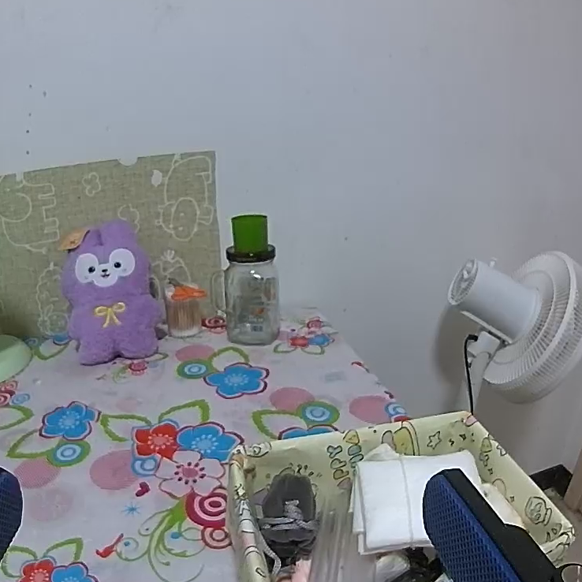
Suppose the wrist-camera picture is spun 180 degrees. Of the white floor fan or the green lid, which ends up closer to the image's bottom? -> the green lid
To close the gap between the green lid and the purple plush toy by moving only the purple plush toy, which way should the arm slide it in the image, left or right? -> right
To tow the green lid over to the white floor fan, which way should the robot drag it, right or left? -> right
Sweeping across the picture rightward, which of the white floor fan or the purple plush toy gets touched first? -> the purple plush toy
In a top-to-bottom list of what's in the photo, would the green lid be placed after the white floor fan? -> no
